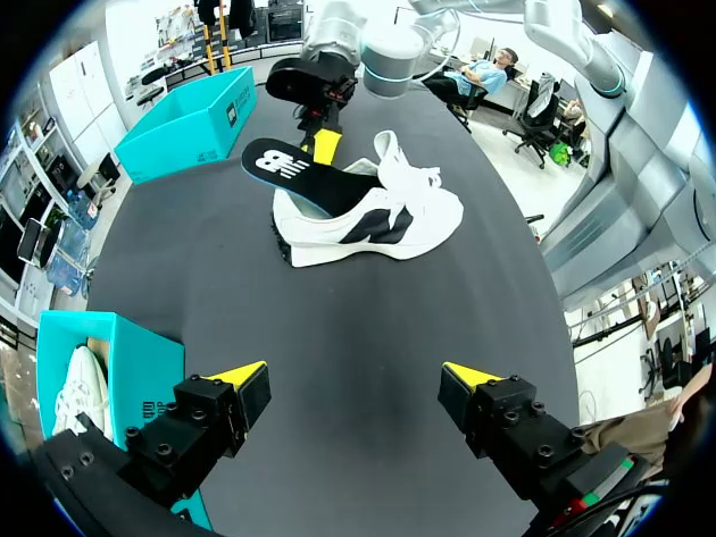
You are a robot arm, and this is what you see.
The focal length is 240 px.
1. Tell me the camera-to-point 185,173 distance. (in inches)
16.4
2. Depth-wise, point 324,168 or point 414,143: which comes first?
point 324,168
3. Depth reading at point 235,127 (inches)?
18.3
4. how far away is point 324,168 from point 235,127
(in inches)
15.8
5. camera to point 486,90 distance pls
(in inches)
60.0
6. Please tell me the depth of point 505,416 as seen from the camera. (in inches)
2.0
